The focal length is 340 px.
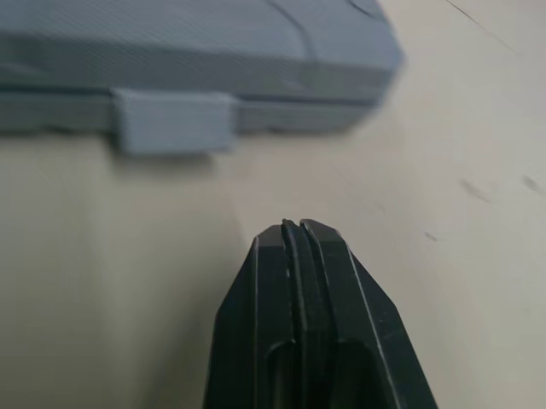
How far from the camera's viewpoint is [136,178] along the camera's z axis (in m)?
0.117

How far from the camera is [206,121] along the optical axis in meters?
0.118

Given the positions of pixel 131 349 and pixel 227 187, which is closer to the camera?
pixel 131 349

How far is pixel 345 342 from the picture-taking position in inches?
2.18

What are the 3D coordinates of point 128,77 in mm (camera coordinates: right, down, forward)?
(-44, -37, 101)

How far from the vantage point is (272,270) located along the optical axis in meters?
0.067

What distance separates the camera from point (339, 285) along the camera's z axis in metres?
0.064

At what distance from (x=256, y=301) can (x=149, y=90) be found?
7.9cm

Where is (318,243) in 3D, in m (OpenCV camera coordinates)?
(0.009, 0.009, 0.073)

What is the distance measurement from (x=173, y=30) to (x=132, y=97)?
24mm

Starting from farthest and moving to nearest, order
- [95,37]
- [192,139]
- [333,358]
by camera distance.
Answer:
[192,139] > [95,37] > [333,358]

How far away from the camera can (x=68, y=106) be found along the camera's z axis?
10.4 cm

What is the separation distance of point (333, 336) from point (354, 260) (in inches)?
0.76

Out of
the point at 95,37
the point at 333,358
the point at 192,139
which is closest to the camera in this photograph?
the point at 333,358

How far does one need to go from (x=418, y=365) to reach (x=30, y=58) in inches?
4.48

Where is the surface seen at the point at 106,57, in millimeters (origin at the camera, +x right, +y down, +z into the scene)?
(-47, -40, 94)

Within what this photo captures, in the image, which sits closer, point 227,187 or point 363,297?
point 363,297

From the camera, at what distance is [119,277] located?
10.8 cm

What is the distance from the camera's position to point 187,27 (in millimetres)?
102

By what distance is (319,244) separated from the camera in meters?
0.073

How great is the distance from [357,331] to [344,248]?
0.064 ft

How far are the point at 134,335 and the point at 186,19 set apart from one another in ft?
0.322

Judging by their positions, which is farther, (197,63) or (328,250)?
(197,63)
